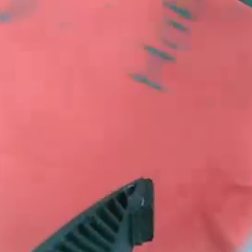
[request] Looking at this photo, what's the depth of point <134, 166>? I need it in inches.
[reply] 7.8 in
[request] Point <213, 28> is how far from the camera? I need it in inches.
[reply] 7.3 in
[request] Point <203, 12> to point <134, 166>, how far? I need it in inches.
[reply] 3.1 in
[request] Point <203, 12> is how far from the camera? I need it in inches.
[reply] 7.3 in
[request] Give me the range from the camera to point <75, 201>. I need it in inches.
[reply] 7.8 in
[request] From this vantage point, how far off is point <195, 46>? I need it in inches.
[reply] 7.4 in
